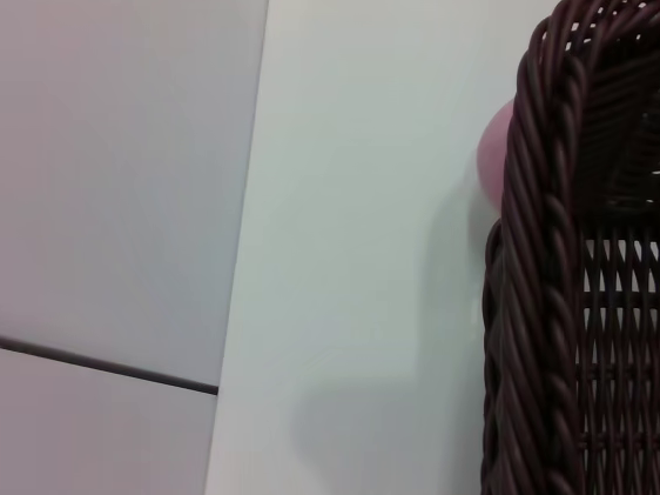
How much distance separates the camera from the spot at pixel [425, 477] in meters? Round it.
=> Approximately 0.39 meters.
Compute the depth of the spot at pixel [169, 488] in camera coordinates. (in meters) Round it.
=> Approximately 0.37 meters.
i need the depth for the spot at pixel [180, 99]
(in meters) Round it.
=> Approximately 0.38 meters.
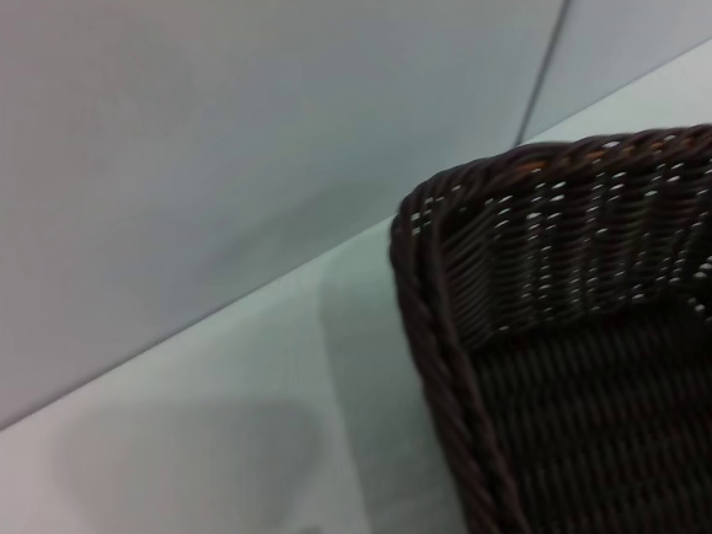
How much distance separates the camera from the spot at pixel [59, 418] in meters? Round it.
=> Approximately 0.41 meters.
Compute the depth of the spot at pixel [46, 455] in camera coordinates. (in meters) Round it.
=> Approximately 0.40 meters.
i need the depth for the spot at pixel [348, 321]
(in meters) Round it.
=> Approximately 0.44 meters.
